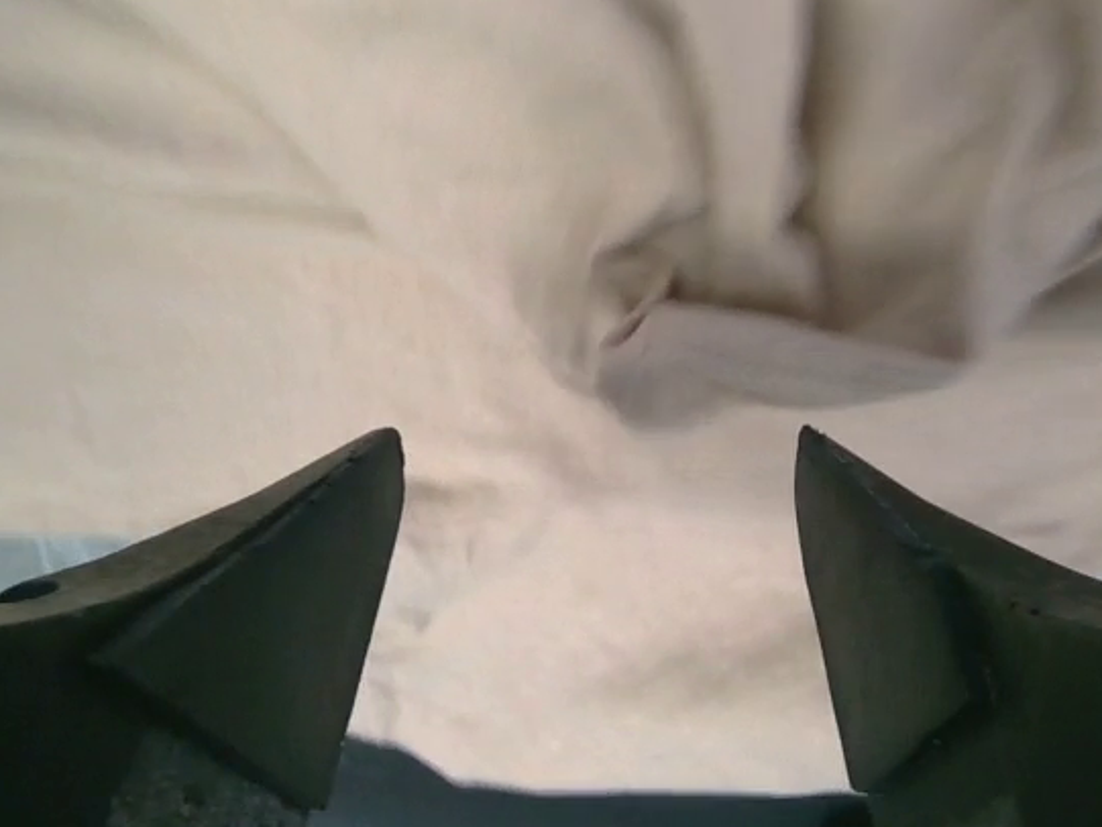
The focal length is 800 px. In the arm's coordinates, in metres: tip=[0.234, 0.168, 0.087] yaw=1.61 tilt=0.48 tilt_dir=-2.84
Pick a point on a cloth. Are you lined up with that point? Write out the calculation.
Cloth: pixel (569, 184)
Spot straight below the gripper: (644, 310)
Error right in the picture ≈ -0.018 m
Error up in the picture ≈ 0.036 m
Picture right, in the arm's axes = (cos(yaw), sin(yaw)) = (cos(1.61), sin(1.61)) = (-0.039, 0.999)
Picture up, in the arm's axes = (-sin(yaw), cos(yaw)) = (-0.999, -0.039)
Move = error right · picture right + error up · picture up = -0.018 · (-0.039, 0.999) + 0.036 · (-0.999, -0.039) = (-0.035, -0.019) m
Goal = tip + move = (0.234, 0.168) + (-0.035, -0.019) = (0.199, 0.149) m
Distance to move = √((-0.035)² + (-0.019)²) = 0.040 m
Lined up (within 0.02 m)? 0.040 ≥ 0.02, so no
